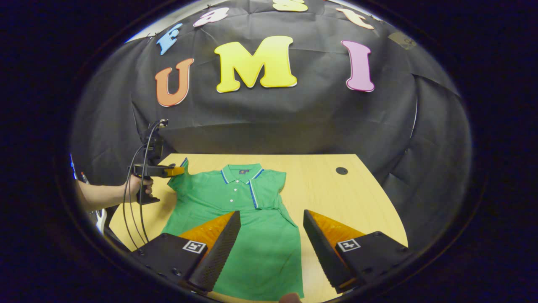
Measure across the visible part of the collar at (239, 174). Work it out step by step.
True size ≈ 16.1 cm
Edges: (222, 175), (260, 173)
Size in pixels = sqrt((260 - 222)^2 + (175 - 173)^2) = 38 px
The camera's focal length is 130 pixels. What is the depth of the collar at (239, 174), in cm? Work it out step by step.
Depth = focal length * true size / size in pixels = 130 * 16.1 / 38 = 55.1 cm
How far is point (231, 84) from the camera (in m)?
0.506
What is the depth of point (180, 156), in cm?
69.8
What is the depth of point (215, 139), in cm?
65.0
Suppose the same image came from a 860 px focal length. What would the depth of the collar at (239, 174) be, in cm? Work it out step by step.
Depth = focal length * true size / size in pixels = 860 * 16.1 / 38 = 364.4 cm
